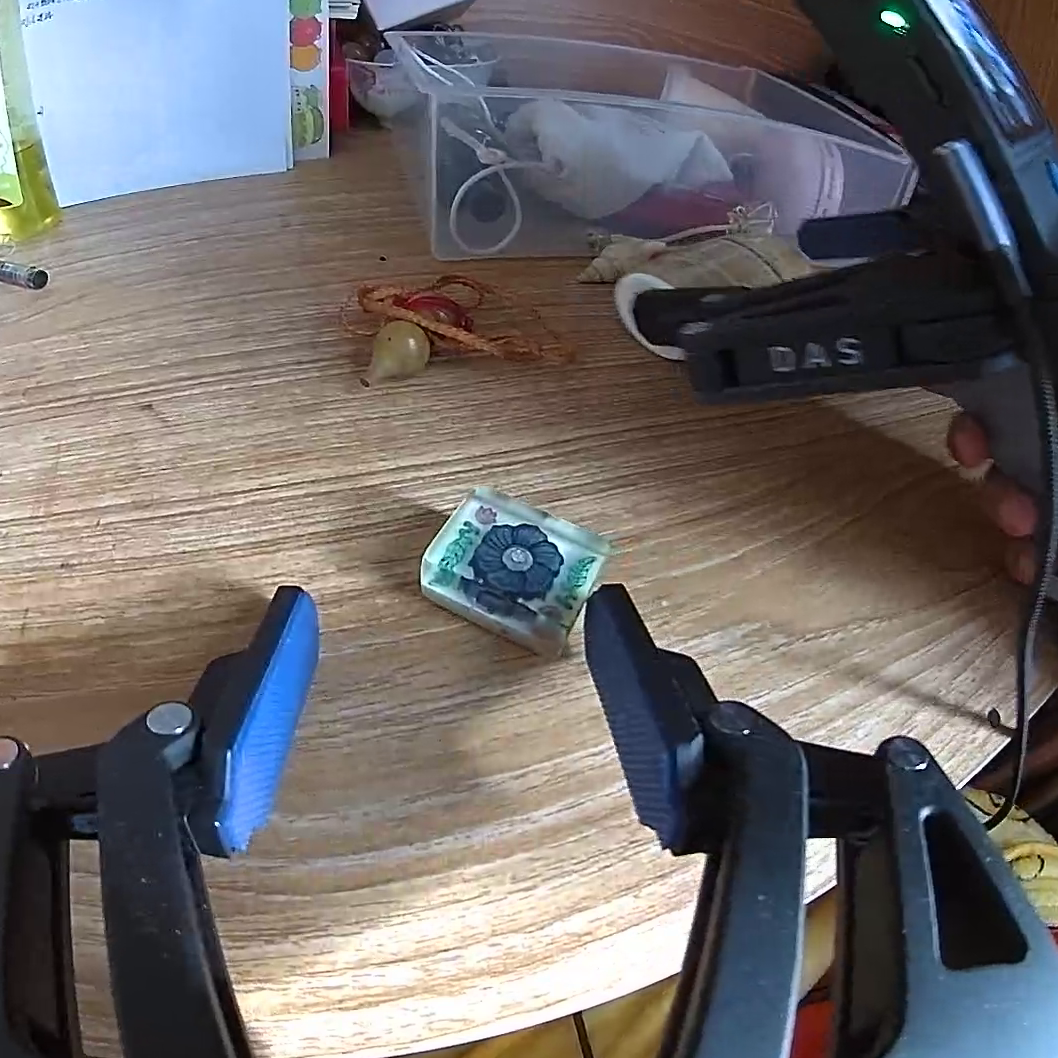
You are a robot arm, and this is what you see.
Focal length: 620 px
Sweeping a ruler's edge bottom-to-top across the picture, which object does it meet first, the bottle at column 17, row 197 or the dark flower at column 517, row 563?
the dark flower
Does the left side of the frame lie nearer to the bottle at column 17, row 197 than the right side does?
yes
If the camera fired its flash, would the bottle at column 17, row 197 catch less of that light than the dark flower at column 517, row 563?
yes
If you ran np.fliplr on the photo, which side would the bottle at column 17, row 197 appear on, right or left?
right
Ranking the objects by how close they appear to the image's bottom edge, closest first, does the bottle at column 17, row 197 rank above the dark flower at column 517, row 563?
no
